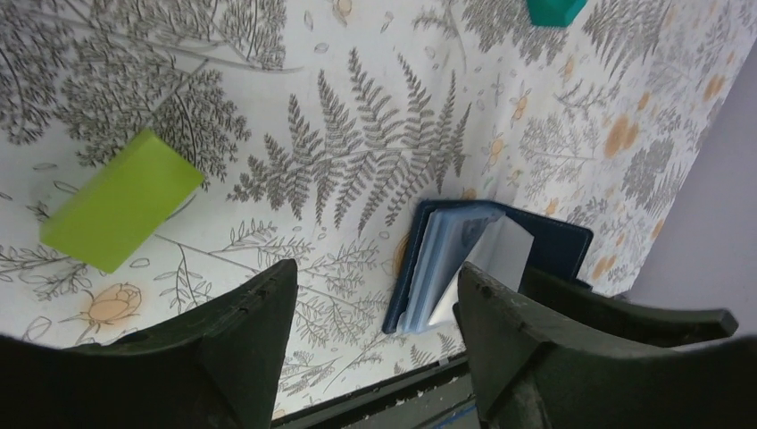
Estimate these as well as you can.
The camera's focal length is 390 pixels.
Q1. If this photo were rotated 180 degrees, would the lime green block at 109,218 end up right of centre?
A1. yes

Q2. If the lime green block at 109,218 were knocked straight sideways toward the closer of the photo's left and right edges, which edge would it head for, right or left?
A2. left

